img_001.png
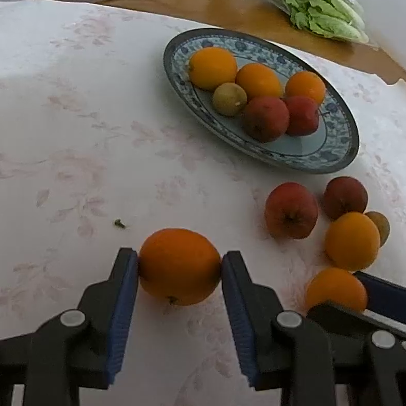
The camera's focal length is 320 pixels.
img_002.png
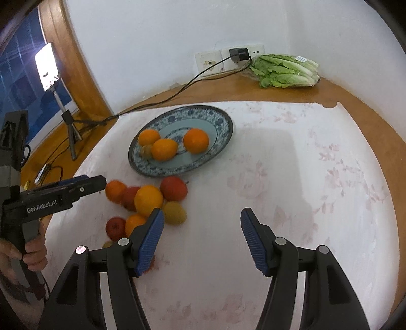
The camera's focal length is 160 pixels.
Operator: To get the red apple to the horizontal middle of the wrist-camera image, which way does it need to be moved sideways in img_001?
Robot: Left.
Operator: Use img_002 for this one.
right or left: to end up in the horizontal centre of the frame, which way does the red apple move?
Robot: Right.
